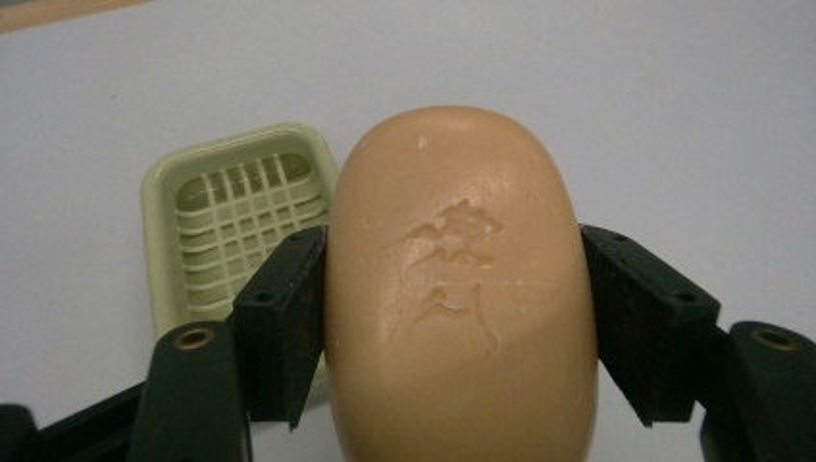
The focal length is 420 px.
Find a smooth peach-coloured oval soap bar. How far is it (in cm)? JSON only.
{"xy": [462, 359], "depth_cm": 7.1}
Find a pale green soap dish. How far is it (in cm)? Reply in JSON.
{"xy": [239, 189], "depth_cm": 20.7}
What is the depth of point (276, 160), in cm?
21.0
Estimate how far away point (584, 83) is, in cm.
26.9
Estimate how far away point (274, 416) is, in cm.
7.0
